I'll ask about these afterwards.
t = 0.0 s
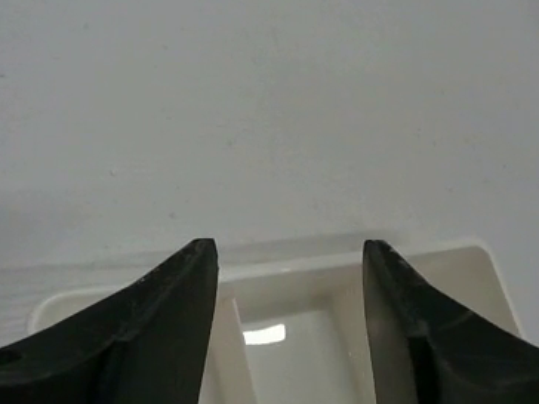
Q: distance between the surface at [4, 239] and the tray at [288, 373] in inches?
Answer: 6.4 in
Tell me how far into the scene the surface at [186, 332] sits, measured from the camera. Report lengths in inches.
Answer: 4.7 in
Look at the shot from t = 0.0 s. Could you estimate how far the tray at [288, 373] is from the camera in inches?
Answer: 12.9 in
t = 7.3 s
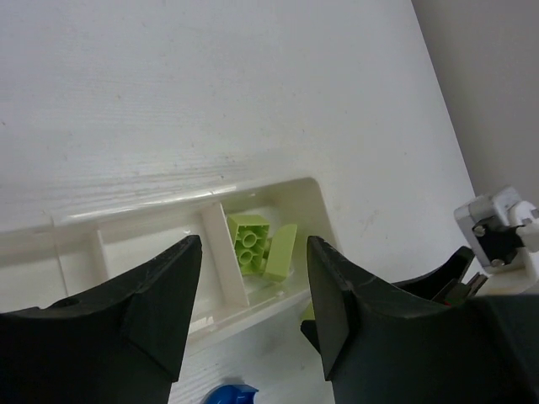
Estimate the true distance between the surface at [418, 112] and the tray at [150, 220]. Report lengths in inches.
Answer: 18.6 in
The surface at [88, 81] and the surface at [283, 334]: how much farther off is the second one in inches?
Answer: 1.8 in
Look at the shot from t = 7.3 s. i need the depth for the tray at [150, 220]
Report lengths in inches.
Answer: 9.5 in
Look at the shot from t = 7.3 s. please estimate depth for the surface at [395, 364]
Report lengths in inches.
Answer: 2.2 in
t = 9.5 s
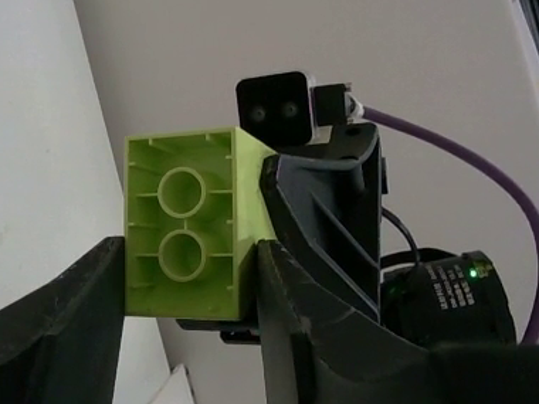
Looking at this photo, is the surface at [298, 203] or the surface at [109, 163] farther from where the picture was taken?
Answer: the surface at [109, 163]
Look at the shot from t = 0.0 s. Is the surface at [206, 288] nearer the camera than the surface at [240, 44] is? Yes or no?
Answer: yes
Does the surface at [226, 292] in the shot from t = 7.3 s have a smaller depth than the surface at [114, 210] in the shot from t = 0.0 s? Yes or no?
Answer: yes
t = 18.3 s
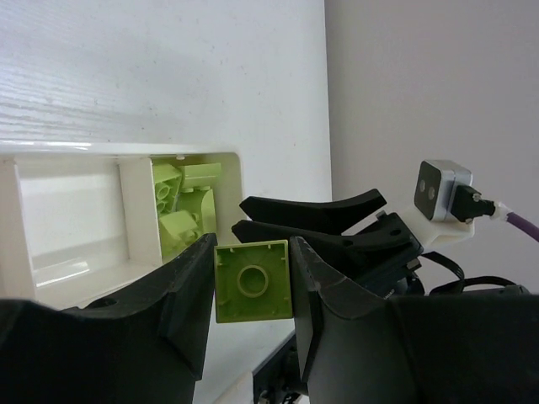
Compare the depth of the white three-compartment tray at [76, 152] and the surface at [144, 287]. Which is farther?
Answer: the white three-compartment tray at [76, 152]
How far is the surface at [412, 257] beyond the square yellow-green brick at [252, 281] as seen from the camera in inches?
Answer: 3.2 in
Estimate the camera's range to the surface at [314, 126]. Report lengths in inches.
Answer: 24.4 in
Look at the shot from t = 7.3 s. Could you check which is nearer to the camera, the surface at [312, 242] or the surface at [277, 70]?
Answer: the surface at [312, 242]
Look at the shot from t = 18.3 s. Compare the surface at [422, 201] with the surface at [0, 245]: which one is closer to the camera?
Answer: the surface at [0, 245]
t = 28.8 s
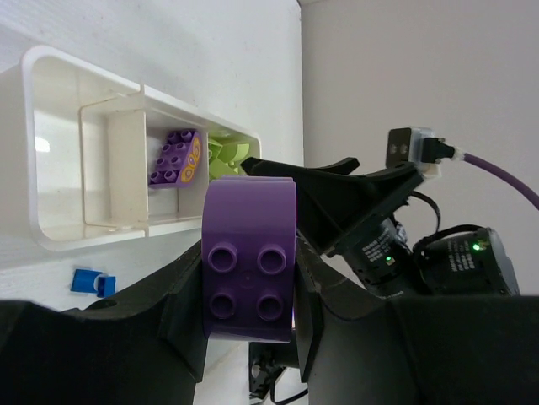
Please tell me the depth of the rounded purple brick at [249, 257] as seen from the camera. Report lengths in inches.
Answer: 4.4 in
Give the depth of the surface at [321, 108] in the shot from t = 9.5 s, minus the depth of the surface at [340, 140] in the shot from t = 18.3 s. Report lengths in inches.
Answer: -16.5 in
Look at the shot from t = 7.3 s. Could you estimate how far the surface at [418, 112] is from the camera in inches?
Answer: 21.1 in
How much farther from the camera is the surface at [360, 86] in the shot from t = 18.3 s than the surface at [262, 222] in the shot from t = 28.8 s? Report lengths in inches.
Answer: 22.9 in
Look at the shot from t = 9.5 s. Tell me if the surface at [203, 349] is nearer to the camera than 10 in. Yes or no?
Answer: no
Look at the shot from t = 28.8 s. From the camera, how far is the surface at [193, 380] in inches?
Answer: 3.9 in
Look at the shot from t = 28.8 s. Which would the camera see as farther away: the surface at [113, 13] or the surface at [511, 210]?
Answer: the surface at [511, 210]
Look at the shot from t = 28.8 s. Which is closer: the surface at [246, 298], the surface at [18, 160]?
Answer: the surface at [246, 298]
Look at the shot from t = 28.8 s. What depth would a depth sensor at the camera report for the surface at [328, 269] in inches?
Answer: 4.1 in
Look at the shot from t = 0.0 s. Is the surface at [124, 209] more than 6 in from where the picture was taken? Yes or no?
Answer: yes
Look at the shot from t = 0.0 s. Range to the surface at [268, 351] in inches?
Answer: 12.9 in
